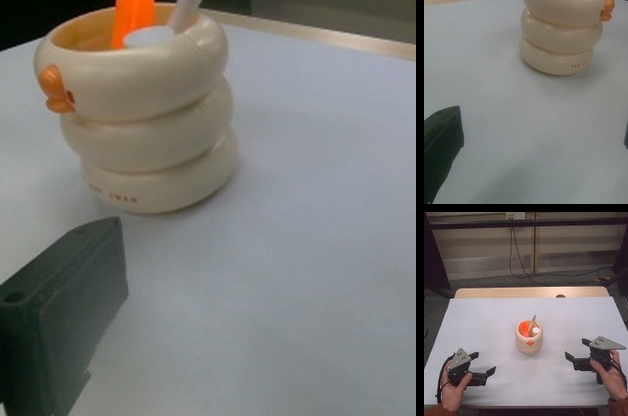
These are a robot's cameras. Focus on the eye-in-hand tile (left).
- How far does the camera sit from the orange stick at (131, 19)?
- 218 mm
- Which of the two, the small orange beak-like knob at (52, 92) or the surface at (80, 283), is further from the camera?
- the small orange beak-like knob at (52, 92)
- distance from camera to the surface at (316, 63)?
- 371 mm
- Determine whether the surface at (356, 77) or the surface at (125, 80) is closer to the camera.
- the surface at (125, 80)
